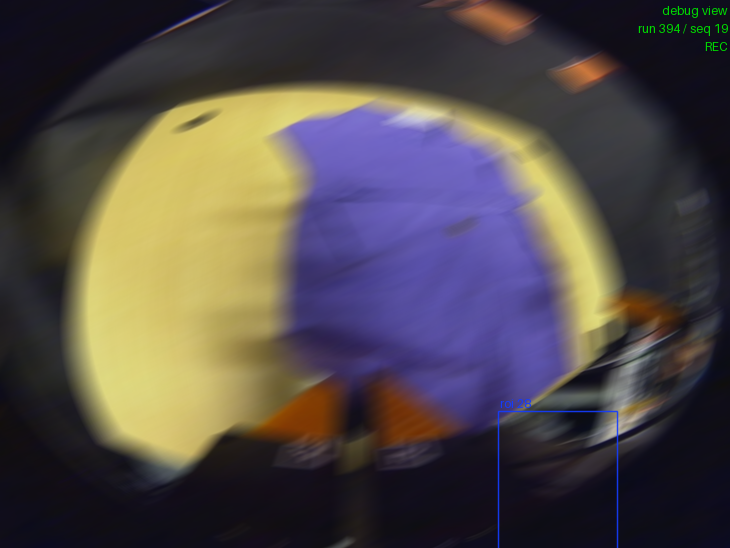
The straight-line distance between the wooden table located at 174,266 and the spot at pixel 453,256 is 13.9 inches.
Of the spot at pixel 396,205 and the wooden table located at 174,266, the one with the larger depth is the spot at pixel 396,205.
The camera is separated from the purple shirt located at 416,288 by 10.8 inches.
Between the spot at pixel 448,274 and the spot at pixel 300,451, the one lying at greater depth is the spot at pixel 448,274.
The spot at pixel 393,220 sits 12.0 inches from the camera.
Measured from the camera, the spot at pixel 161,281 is 8.6 inches away.
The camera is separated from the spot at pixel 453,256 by 11.9 inches.
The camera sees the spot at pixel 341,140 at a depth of 13.8 inches.
